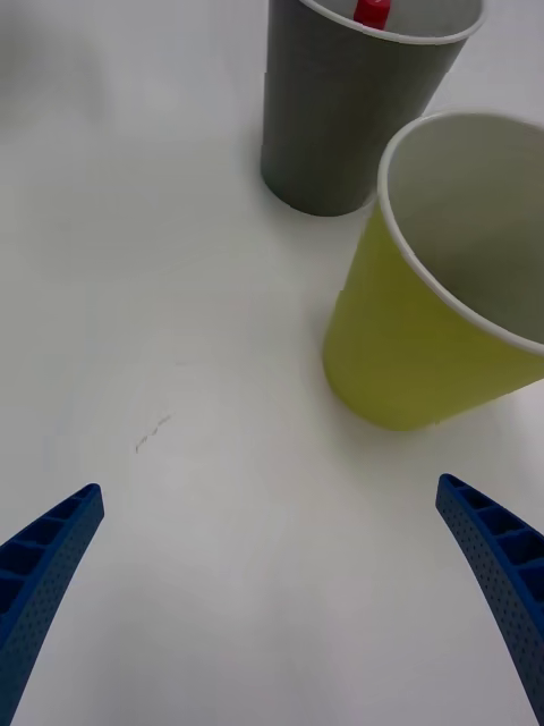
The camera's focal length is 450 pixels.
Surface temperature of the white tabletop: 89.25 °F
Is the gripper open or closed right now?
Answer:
The gripper is open.
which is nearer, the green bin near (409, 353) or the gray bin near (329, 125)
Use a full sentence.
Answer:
Checking the green bin near (409, 353) against the gray bin near (329, 125), the one with less depth is the green bin.
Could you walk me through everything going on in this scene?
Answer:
Two paper cups, one yellow-green and one dark gray, stand on a white surface, and both have white rims. Something red is partly visible inside the gray cup, while a small dark scuff marks the surface. Two blue gripper fingers reach in from the lower left and lower right edges.
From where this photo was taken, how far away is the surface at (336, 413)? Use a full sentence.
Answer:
Relative to the camera, the surface at (336, 413) sits at a depth of 17.9 inches.
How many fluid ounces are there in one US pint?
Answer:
There are 16 US fluid ounces in one US pint.
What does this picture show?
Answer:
It shows a gripper's view of a white surface with two colored cups standing on it.
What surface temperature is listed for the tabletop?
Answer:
The tabletop's surface temperature is listed as 89.25 °F.
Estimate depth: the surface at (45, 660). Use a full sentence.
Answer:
The camera depth at the surface at (45, 660) is 12.4 inches.
